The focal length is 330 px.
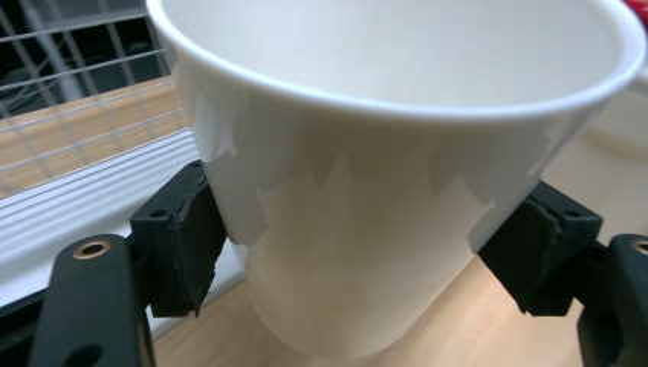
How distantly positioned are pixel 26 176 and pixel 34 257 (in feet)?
0.312

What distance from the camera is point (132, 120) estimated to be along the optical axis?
1.081ft

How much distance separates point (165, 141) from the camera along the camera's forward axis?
29.0 centimetres

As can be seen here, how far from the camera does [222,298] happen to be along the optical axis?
0.664 feet

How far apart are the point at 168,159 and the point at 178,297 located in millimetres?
221

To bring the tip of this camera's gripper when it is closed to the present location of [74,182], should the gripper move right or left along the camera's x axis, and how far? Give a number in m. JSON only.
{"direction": "left", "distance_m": 0.197}

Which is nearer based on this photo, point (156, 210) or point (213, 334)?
point (156, 210)

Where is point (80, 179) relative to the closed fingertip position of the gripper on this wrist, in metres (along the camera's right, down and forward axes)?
(-0.195, -0.005, 0.138)

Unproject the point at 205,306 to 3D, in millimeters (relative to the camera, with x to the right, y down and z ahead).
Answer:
(-71, 74, 199)

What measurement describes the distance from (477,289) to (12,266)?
29.2cm

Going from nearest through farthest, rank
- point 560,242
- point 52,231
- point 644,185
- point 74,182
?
point 560,242
point 644,185
point 52,231
point 74,182

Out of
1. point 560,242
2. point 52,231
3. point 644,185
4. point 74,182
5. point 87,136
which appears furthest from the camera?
point 87,136

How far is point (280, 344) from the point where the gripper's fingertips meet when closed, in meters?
0.121

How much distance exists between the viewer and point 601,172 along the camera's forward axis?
18.4 centimetres

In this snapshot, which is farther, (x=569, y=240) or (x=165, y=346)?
(x=165, y=346)

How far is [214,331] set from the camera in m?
0.189

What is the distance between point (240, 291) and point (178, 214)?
0.149m

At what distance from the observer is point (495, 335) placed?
7.77 inches

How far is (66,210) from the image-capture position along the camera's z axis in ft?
0.749

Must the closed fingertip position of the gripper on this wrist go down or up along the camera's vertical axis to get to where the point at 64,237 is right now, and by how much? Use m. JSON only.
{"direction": "down", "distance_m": 0.033}

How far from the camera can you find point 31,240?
0.209m

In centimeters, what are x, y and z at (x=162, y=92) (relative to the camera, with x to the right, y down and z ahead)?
(-18.1, -10.2, 37.0)

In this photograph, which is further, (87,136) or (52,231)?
(87,136)

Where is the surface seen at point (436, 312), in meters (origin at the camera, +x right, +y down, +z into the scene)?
(0.070, 0.080, 0.206)

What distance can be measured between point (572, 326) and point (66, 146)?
41.3cm

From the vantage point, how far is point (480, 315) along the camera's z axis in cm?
20.6

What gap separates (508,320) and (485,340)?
0.075 ft
